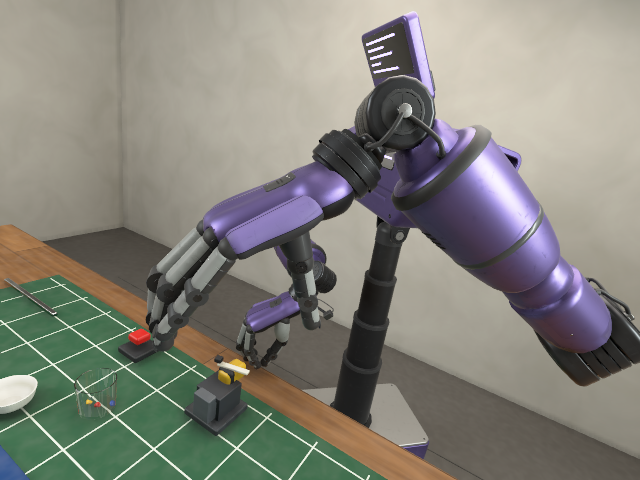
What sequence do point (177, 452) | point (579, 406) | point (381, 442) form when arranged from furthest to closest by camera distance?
point (579, 406) > point (381, 442) > point (177, 452)

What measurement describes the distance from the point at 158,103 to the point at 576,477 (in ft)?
13.798

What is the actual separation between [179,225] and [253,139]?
4.341 ft

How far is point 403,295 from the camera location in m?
2.585

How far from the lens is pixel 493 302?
2.286 metres

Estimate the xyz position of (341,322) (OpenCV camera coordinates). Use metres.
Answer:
(0.176, 0.676, 2.903)

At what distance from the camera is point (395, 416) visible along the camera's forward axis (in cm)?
168.9

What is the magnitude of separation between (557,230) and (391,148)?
2.068 m

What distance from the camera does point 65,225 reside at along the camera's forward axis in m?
3.602

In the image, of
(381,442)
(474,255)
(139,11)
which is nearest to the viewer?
(474,255)

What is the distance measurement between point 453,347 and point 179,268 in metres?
2.457

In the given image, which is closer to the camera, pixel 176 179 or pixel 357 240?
pixel 357 240

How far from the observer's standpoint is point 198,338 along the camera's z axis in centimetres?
126.9

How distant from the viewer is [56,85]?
3.187m

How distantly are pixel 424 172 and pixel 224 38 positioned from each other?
3.083 meters

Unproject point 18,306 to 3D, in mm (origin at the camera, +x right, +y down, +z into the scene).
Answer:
(-1069, 236, 1257)

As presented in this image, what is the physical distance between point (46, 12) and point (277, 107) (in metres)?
2.153

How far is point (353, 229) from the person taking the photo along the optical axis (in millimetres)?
2677

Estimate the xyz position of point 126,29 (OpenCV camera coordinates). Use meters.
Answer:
(-1.888, -2.054, 3.460)

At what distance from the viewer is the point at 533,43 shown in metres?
1.915

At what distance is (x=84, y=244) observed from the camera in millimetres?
3548

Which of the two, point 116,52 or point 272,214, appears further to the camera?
point 116,52

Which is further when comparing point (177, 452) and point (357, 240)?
point (357, 240)
